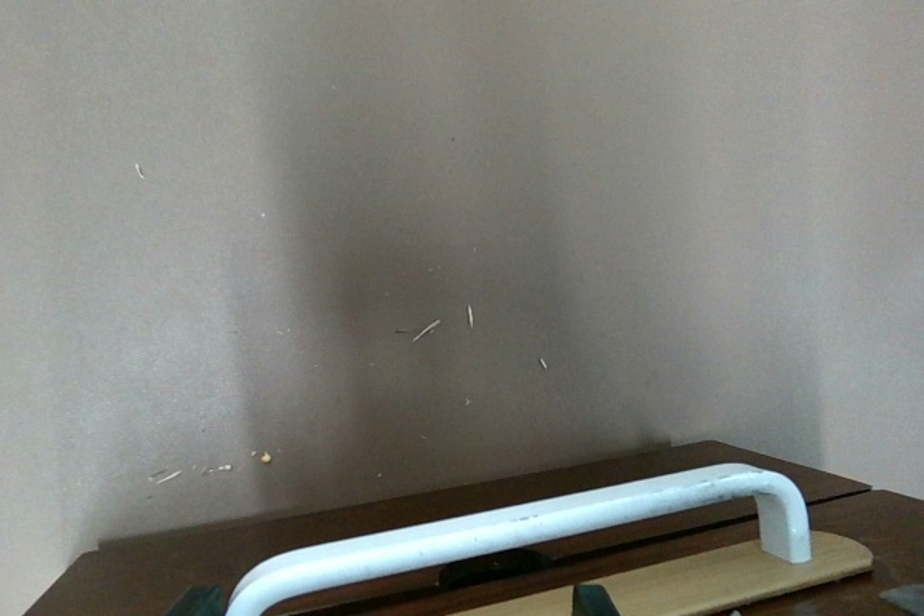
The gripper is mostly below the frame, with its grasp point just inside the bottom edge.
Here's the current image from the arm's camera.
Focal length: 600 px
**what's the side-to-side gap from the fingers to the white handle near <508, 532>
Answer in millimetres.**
29 to the right

